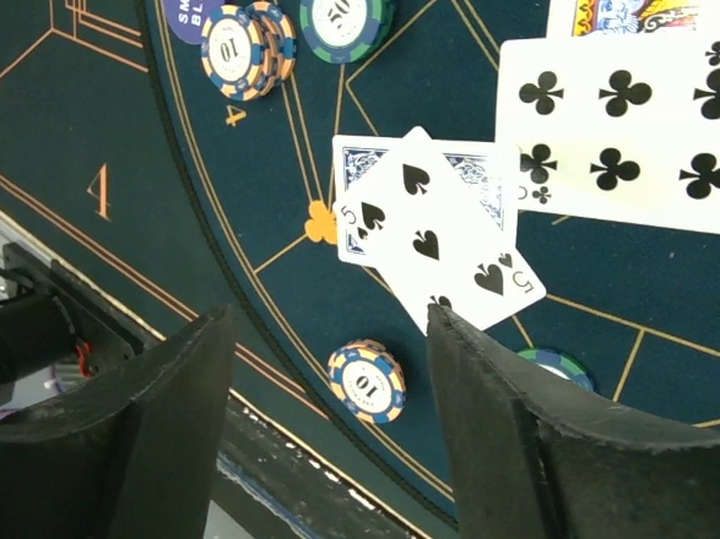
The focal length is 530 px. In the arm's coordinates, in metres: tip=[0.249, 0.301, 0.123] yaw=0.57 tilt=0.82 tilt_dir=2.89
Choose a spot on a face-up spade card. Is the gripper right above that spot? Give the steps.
Face-up spade card: at (447, 260)
Where the gripper would land: (471, 263)
Gap right in the image ≈ -0.012 m
Gap up in the image ≈ 0.000 m
Image right, in the arm's axes = (cos(yaw), sin(yaw)) = (cos(0.57), sin(0.57)) = (0.842, 0.540)
Image up, in the arm's axes = (-sin(yaw), cos(yaw)) = (-0.540, 0.842)
Move = gap right × image right + gap up × image up = -0.012 × (0.842, 0.540) + 0.000 × (-0.540, 0.842) = (-0.010, -0.006) m
Target = tip + move = (0.249, 0.301) + (-0.010, -0.006) = (0.239, 0.295) m
Length of the move = √((-0.010)² + (-0.006)²) = 0.012 m
Lined up (within 0.02 m)? 0.012 < 0.02, so yes
